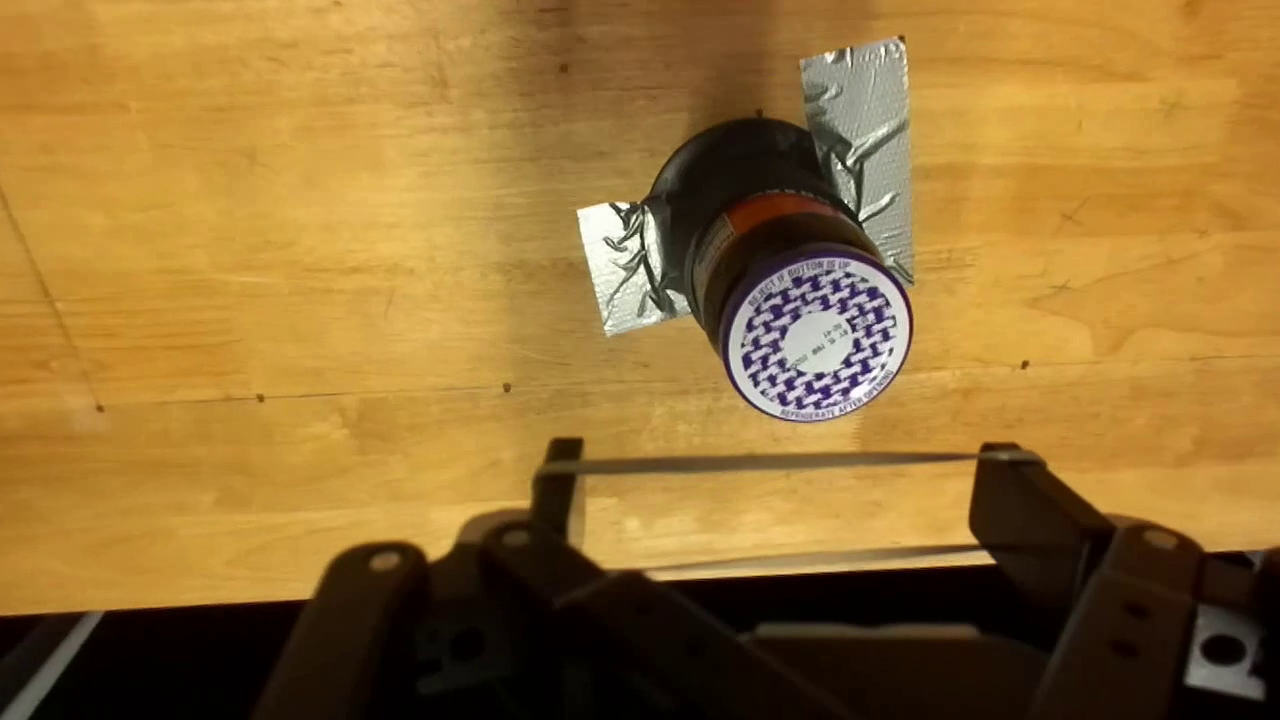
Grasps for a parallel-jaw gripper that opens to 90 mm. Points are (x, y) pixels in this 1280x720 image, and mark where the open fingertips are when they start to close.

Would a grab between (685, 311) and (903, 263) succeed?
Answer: Yes

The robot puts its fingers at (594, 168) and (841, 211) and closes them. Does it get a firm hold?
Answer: No

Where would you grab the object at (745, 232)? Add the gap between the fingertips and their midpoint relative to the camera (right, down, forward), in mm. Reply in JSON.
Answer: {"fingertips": [[683, 347], [897, 224]], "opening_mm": 90, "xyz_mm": [54, -28, 274]}

